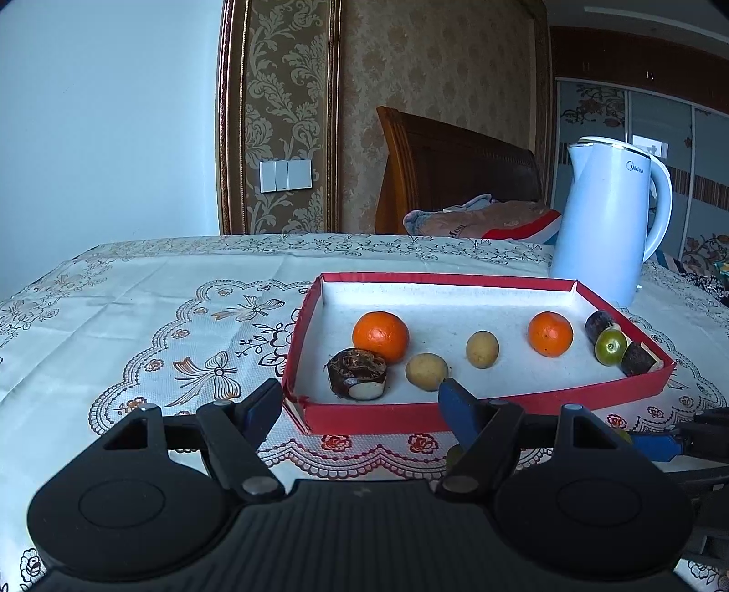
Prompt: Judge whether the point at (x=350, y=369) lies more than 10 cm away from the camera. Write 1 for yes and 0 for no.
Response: 1

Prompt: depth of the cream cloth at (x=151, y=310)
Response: 33.8 cm

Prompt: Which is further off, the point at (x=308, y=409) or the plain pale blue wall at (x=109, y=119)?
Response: The plain pale blue wall at (x=109, y=119)

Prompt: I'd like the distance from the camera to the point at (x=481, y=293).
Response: 36.2 cm

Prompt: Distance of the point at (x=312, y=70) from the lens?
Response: 86.0 cm

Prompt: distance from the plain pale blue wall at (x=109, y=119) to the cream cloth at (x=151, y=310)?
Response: 68.2 cm

